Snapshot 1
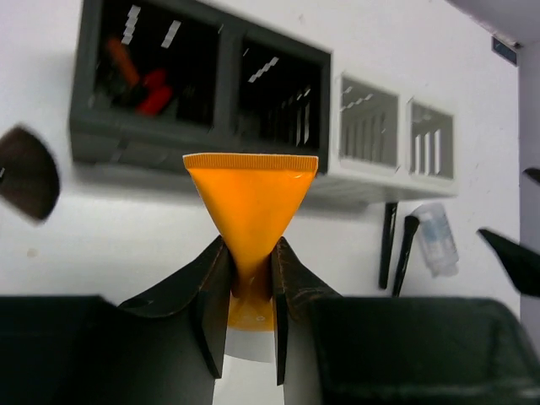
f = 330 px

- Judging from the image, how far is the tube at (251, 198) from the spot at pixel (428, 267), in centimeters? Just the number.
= 51.6
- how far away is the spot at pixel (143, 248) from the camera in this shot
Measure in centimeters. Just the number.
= 32.4
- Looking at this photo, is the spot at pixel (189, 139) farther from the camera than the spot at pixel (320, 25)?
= nope
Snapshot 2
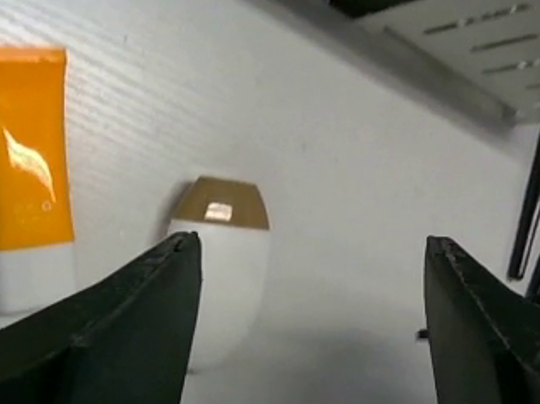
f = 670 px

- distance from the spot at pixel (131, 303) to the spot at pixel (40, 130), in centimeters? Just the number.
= 22.0
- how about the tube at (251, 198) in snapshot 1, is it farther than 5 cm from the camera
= yep
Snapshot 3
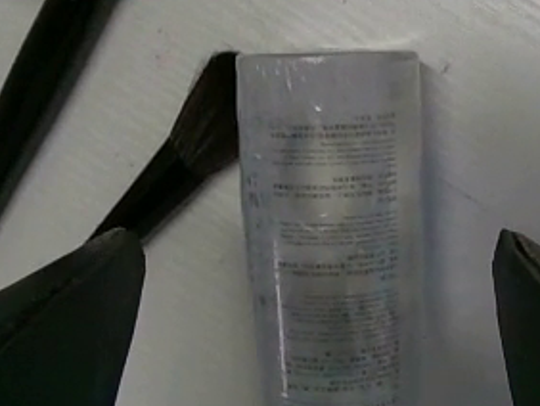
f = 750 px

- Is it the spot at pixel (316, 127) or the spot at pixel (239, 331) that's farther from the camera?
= spot at pixel (239, 331)
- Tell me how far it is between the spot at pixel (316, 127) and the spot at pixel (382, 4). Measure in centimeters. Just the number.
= 4.6
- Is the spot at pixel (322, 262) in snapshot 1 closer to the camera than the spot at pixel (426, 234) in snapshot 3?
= nope
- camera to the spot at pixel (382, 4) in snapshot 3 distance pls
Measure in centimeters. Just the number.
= 18.1
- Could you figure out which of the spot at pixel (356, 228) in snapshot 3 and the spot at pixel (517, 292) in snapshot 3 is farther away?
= spot at pixel (356, 228) in snapshot 3
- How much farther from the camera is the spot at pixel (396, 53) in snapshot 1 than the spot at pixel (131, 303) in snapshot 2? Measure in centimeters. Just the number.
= 41.9
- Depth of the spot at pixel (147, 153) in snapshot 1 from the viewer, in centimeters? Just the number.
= 24.1
